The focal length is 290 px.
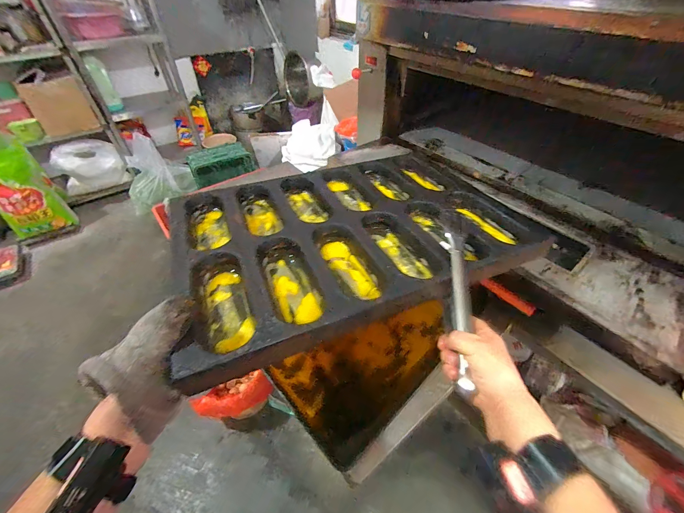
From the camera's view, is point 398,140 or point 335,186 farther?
point 398,140

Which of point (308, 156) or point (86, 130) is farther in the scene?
point (86, 130)

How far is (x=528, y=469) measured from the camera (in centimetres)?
26.8

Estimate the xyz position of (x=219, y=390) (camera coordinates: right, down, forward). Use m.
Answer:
(-0.474, 0.519, 1.110)

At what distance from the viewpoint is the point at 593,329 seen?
0.563m

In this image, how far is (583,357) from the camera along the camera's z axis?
74.6 centimetres

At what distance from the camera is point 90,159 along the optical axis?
214.3 cm

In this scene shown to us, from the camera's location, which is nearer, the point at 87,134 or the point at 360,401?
the point at 360,401

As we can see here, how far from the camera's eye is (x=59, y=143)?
197.1 cm

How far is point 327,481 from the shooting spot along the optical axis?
1110mm

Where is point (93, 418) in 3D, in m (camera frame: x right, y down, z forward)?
(-0.263, 0.172, 0.304)

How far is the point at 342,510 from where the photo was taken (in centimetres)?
109.1

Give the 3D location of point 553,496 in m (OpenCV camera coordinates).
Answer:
(0.185, 0.210, 0.251)

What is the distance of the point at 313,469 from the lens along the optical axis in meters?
1.137

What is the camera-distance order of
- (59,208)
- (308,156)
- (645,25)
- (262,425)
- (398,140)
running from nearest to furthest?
(645,25)
(398,140)
(262,425)
(308,156)
(59,208)

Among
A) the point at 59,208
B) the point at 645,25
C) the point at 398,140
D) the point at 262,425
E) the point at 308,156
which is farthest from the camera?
the point at 59,208

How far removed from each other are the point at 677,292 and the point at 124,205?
9.528 feet

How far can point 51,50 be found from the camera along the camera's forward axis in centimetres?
180.4

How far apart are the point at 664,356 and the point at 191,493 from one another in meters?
1.448

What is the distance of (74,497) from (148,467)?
1.172 meters

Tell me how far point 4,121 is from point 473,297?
8.865ft

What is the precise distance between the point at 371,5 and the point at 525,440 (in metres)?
1.076

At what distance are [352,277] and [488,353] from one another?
0.215 metres
